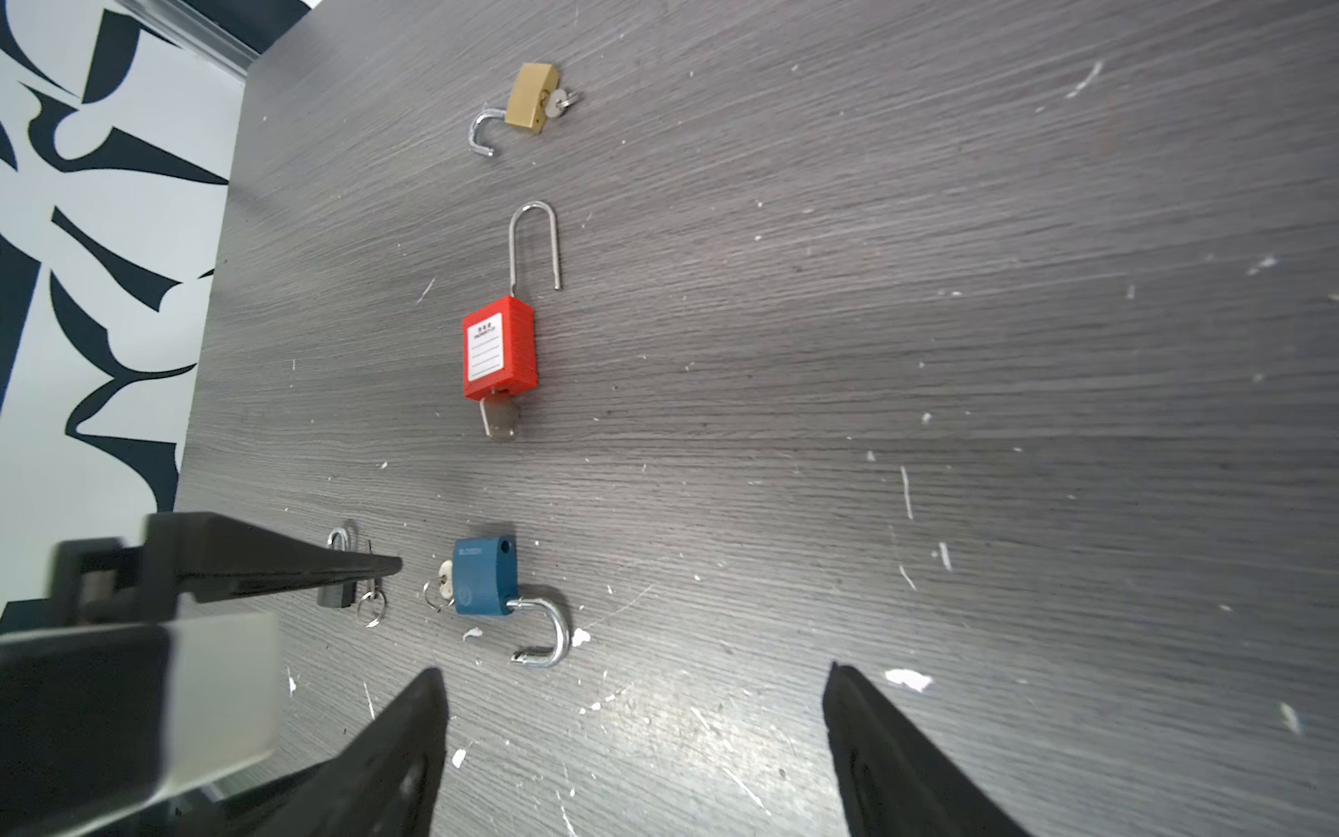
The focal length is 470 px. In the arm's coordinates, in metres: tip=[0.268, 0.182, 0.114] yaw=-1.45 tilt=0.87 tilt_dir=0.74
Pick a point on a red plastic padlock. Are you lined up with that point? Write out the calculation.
Red plastic padlock: at (499, 354)
Spot straight below the gripper: (786, 612)
Offset right in the picture ≈ -0.136 m
Offset up in the picture ≈ 0.114 m
Picture right, in the arm's axes = (cos(yaw), sin(yaw)) = (cos(-1.45), sin(-1.45)) = (0.121, -0.993)
Picture up, in the arm's axes = (-sin(yaw), cos(yaw)) = (0.993, 0.121)
Move = offset right · picture right + offset up · picture up = -0.136 · (0.121, -0.993) + 0.114 · (0.993, 0.121) = (0.097, 0.149) m
Target = tip + move = (0.268, 0.182) + (0.097, 0.149) = (0.365, 0.331) m
Distance to move = √(0.097² + 0.149²) = 0.178 m
Lined up (within 0.02 m)? 0.178 ≥ 0.02, so no
